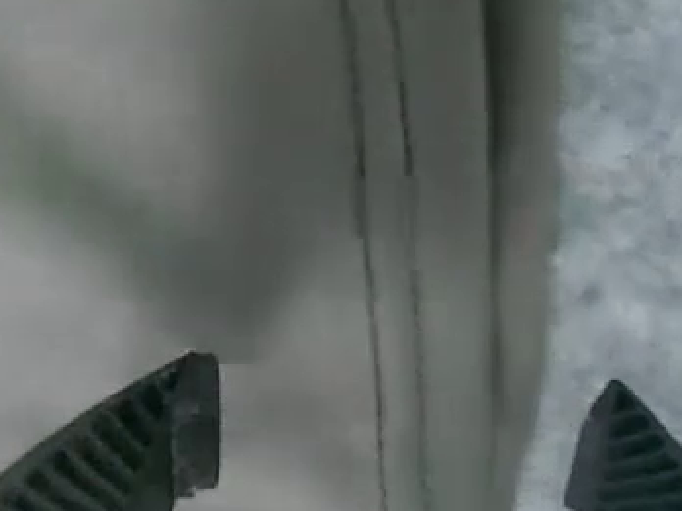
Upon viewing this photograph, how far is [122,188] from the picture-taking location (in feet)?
0.397

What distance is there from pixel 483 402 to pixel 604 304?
0.024 m

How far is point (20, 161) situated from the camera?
0.118 metres

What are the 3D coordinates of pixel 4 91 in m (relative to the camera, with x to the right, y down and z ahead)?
(-0.045, -0.022, 0.115)

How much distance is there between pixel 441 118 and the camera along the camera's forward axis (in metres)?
0.121

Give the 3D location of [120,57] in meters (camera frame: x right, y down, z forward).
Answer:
(-0.029, -0.026, 0.115)

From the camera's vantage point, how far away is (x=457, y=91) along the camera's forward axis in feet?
0.393

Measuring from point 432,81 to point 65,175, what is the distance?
52 millimetres

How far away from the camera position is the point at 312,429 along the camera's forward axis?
0.136 metres

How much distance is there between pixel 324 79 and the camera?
0.389 feet

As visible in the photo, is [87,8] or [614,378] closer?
[87,8]

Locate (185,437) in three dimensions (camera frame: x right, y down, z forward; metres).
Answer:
(-0.021, 0.024, 0.116)

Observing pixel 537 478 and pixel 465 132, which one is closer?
pixel 465 132

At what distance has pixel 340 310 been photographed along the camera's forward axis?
13.0cm

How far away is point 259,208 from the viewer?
124mm

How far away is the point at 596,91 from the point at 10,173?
8.2cm

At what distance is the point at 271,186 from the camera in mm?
123

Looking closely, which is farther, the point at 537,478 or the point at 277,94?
the point at 537,478
